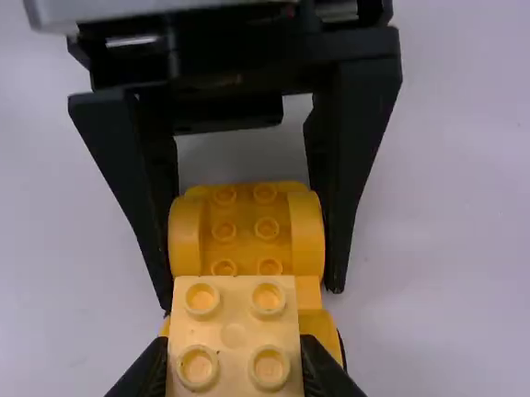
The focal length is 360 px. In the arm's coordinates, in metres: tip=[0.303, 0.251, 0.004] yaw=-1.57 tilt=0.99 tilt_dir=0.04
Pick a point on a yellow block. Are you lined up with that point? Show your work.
Yellow block: pixel (234, 381)
Going straight down, the gripper lands at: (239, 356)
Error right in the image: about -0.001 m
Error up in the image: about -0.008 m
Image right, in the arm's axes = (cos(yaw), sin(yaw)) = (cos(-1.57), sin(-1.57)) = (0.001, -1.000)
Image up, in the arm's axes = (-sin(yaw), cos(yaw)) = (1.000, 0.001)
Move = error right * image right + error up * image up = -0.001 * (0.001, -1.000) + (-0.008) * (1.000, 0.001) = (-0.008, 0.001) m
Goal = tip + move = (0.303, 0.251) + (-0.008, 0.001) = (0.295, 0.252) m
Length of the move = sqrt((-0.008)^2 + 0.001^2) = 0.008 m
Lined up (within 0.02 m)? 0.008 < 0.02, so yes
